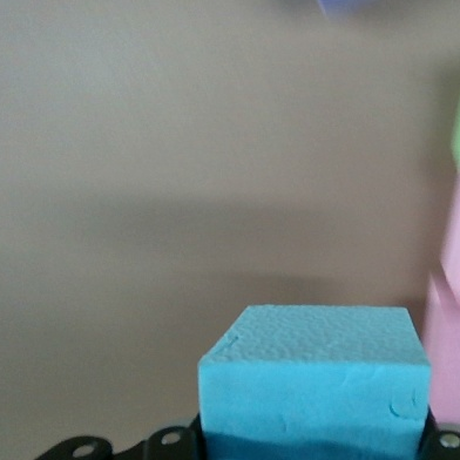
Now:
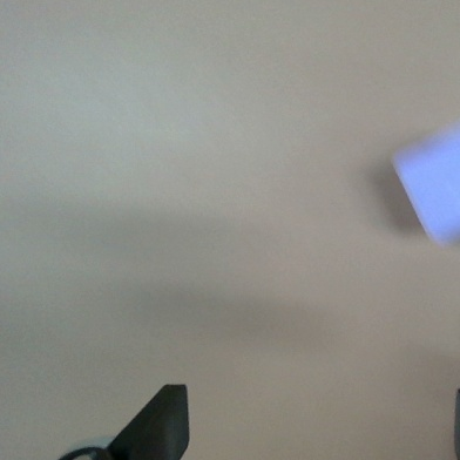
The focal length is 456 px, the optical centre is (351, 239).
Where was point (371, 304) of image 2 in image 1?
[260, 124]
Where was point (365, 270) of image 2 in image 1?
[247, 75]
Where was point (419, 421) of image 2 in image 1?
[340, 285]
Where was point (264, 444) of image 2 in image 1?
[145, 328]
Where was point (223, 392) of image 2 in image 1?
[85, 263]
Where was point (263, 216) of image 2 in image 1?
[103, 11]
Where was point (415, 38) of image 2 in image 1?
out of view
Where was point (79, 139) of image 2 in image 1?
out of view
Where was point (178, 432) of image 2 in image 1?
on the gripper
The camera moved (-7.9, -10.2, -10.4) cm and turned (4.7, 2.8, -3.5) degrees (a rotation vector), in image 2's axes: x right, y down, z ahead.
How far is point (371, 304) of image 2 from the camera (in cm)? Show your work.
Match in image 1: (260, 124)
Lens distortion: small
With the camera's turn undone = (260, 124) rotated by (-4.7, -2.8, 3.5) degrees = (244, 156)
Shift in y = 156 - 304 = -148 px
Pixels from centre = 156 - 239 = -83 px
Depth = (focal length · move down - pixels from centre · move ahead) / shift = (456 · (-10.2) - (-83) · (-10.4)) / (-148) = (-4651.2 - 863.2) / (-148) = -5514.4 / (-148) = 37.3 cm
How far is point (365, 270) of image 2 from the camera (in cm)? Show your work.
Match in image 1: (247, 75)
Lens distortion: small
With the camera's turn undone = (247, 75) rotated by (-4.7, -2.8, 3.5) degrees = (235, 108)
Shift in y = 108 - 270 = -162 px
Pixels from centre = 108 - 239 = -131 px
Depth = (focal length · move down - pixels from centre · move ahead) / shift = (456 · (-10.2) - (-131) · (-10.4)) / (-162) = (-4651.2 - 1362.4) / (-162) = -6013.6 / (-162) = 37.1 cm
